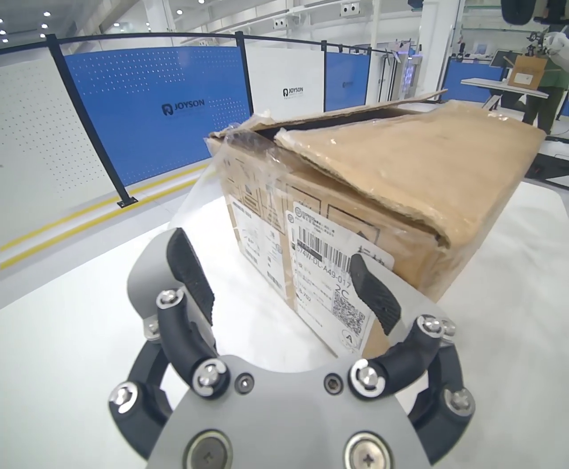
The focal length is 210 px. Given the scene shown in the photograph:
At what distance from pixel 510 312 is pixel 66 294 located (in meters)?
0.56

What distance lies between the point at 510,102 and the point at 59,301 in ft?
9.60

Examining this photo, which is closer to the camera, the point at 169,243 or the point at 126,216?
the point at 169,243

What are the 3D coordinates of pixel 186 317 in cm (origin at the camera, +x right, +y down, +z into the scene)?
(-3.7, 3.0, 7.5)

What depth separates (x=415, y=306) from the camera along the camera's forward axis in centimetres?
8.3

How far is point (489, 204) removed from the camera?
0.301 feet

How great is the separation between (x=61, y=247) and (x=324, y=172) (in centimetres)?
202.3

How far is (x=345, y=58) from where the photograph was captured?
10.167 ft

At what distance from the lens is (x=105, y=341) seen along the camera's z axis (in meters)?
0.22

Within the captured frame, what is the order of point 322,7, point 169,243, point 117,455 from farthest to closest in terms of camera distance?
1. point 322,7
2. point 117,455
3. point 169,243

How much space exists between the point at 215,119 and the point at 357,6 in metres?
4.82

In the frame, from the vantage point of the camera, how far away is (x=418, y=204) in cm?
8.7

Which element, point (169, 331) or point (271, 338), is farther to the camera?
point (271, 338)

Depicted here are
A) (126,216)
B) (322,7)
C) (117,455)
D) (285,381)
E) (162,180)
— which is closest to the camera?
(285,381)

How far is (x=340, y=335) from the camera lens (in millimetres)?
171

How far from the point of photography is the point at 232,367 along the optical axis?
6.0 cm

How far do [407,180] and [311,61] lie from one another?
134.23 inches

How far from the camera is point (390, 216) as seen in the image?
0.305 ft

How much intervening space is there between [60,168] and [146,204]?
0.60 meters

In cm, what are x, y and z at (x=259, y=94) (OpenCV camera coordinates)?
(-33.9, -158.4, 234.7)

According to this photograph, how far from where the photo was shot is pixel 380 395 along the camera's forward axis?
5.4 cm

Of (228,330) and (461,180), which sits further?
(228,330)

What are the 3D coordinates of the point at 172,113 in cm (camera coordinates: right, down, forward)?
(-102.5, -106.1, 180.0)
